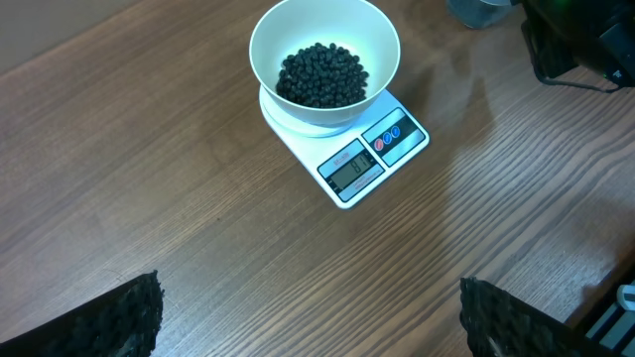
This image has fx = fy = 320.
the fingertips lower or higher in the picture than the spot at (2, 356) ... Higher.
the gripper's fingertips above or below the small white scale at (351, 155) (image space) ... Below.
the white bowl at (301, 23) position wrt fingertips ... Left: 2.1 centimetres, up: 7.1 centimetres, forward: 37.4 centimetres.
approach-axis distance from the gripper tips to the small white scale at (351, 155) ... 30.0 centimetres.
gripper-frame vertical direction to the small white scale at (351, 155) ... Down.
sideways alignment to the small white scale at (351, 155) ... Right: 4.1 centimetres.
